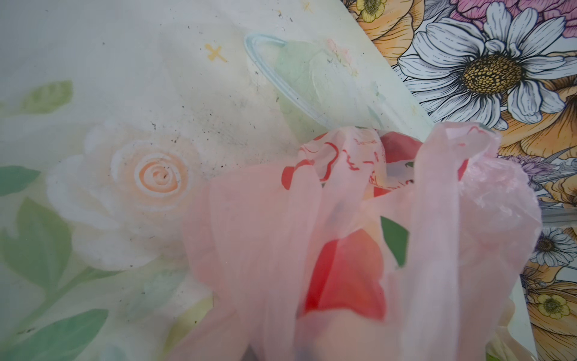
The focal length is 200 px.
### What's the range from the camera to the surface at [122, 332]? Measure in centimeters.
roughly 12.2 centimeters

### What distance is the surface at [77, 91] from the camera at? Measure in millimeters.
roughly 140 millimeters

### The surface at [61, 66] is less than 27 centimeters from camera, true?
yes

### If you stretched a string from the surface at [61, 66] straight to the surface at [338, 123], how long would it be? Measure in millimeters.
roughly 284 millimeters

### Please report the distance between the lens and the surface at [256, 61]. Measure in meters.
roughly 0.240 meters

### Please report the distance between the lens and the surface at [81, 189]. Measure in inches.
roughly 5.0 inches

